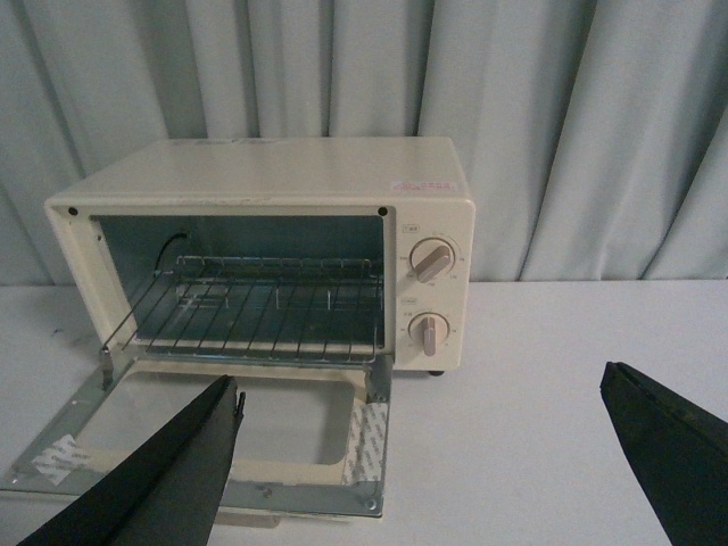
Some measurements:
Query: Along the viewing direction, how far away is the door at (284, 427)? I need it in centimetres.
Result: 41.7 cm
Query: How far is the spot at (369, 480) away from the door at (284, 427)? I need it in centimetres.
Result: 10.2 cm
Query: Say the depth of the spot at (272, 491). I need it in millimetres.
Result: 345 mm
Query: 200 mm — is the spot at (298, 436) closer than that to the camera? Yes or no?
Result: no
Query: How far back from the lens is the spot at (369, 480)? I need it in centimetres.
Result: 35.4 cm
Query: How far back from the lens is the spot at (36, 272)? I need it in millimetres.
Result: 637 mm
